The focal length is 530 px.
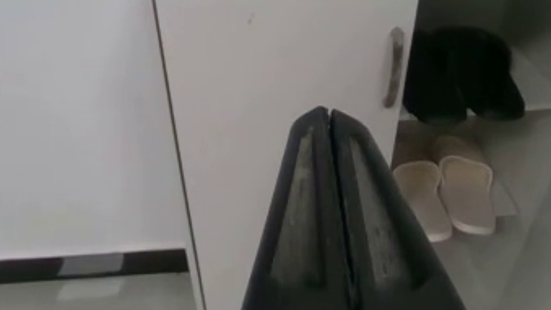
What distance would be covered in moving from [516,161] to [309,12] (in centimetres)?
49.3

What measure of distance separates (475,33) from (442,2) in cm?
9.3

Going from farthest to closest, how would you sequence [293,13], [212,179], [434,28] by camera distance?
[434,28] > [212,179] > [293,13]

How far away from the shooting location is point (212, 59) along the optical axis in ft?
1.771

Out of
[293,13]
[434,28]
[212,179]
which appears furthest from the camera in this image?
[434,28]

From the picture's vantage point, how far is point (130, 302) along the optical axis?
113.1cm

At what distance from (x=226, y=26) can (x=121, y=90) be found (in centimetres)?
40.8

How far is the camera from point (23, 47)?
0.806m

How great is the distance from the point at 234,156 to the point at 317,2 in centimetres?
21.8

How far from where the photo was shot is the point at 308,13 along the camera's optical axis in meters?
0.516

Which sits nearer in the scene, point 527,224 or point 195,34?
point 195,34

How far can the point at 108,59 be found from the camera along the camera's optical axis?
0.831 metres

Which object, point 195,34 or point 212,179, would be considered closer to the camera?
point 195,34

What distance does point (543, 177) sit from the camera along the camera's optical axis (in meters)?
0.753

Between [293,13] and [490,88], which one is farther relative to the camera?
[490,88]

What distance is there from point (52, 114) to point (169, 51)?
1.482ft

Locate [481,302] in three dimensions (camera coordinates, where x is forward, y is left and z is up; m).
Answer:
(0.966, -0.382, -0.273)

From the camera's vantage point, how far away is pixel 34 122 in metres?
0.899

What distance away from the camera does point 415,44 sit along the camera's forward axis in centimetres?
76.3

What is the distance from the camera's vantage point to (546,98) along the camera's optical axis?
0.703 metres

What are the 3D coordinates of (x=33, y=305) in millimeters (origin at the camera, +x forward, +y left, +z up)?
(1124, 509, -319)

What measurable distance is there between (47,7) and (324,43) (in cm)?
45.3

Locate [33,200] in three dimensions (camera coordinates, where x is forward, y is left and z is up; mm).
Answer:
(1019, 462, -87)
